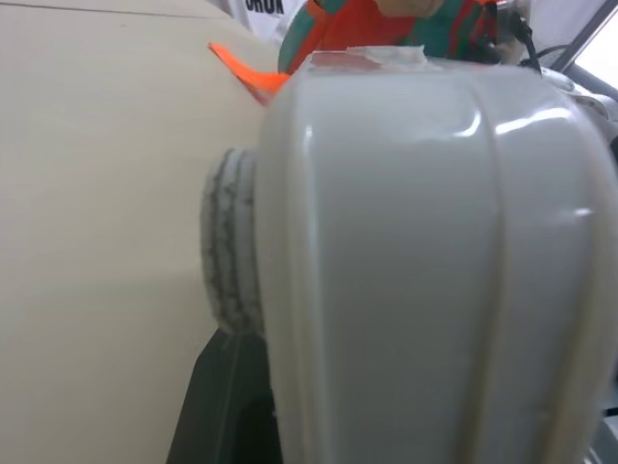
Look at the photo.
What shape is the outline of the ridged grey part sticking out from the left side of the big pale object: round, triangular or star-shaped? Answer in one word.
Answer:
Round
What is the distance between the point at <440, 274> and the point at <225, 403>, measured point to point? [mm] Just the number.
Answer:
34
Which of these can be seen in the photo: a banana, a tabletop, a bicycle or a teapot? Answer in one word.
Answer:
Tabletop
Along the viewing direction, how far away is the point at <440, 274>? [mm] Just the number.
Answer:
54
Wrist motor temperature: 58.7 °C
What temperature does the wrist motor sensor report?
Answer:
The wrist motor sensor reports 58.7 °C.
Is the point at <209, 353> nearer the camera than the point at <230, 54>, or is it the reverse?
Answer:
point at <209, 353>
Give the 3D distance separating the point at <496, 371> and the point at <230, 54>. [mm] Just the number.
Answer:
389
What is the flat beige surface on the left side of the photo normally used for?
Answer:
It is normally used for putting things on while working.
